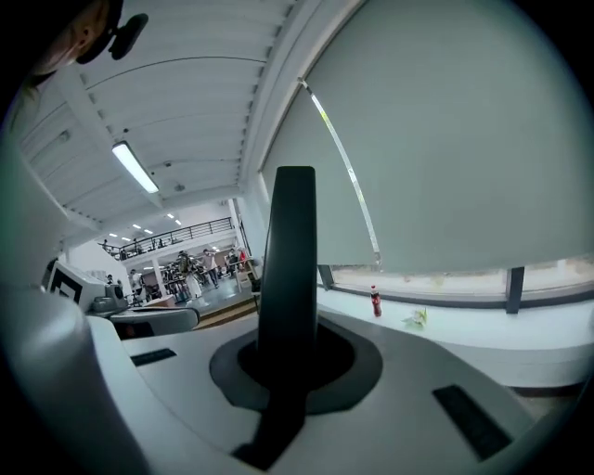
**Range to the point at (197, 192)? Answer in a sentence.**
Its depth is about 2.89m.

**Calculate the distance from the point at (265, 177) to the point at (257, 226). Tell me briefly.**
Roughly 1.08m.

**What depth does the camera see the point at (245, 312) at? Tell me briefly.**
About 2.69m from the camera.

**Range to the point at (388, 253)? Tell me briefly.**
About 0.91m.

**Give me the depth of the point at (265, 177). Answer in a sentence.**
It's roughly 2.51m from the lens.

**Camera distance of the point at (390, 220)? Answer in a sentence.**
Its depth is about 0.85m.

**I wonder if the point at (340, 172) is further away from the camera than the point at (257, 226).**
No

